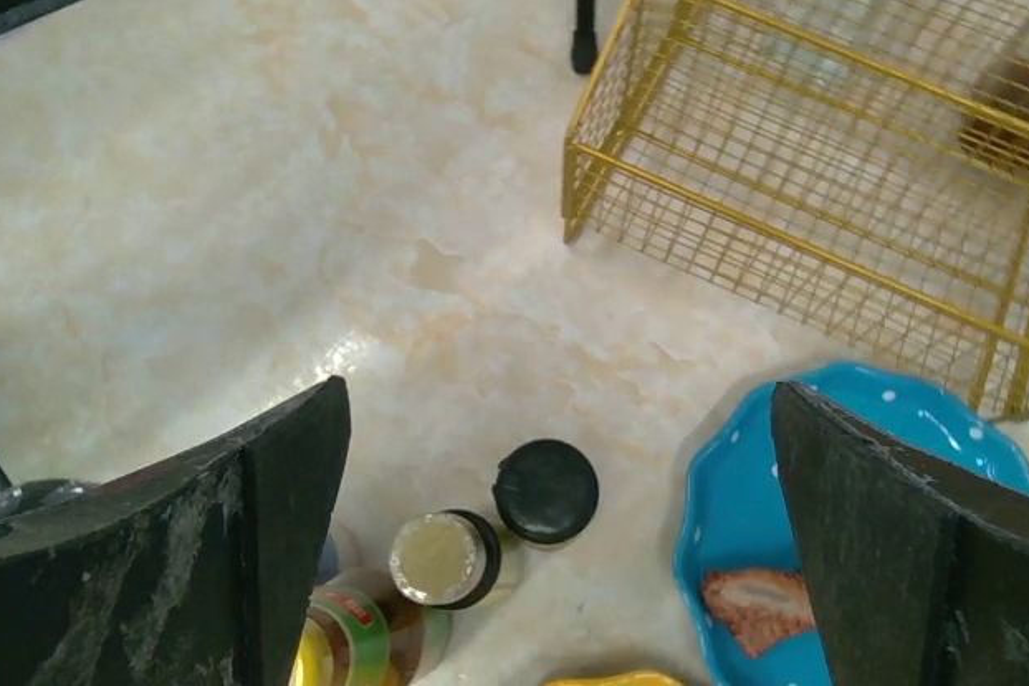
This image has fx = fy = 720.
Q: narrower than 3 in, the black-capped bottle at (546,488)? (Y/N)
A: Y.
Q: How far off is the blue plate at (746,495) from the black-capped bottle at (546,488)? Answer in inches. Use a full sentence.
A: The blue plate at (746,495) lies at a distance from the black-capped bottle at (546,488) of about 5.5 in.
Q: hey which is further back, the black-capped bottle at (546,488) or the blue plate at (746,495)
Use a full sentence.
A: Of the pair the black-capped bottle at (546,488) and the blue plate at (746,495), the one farther out is the blue plate.
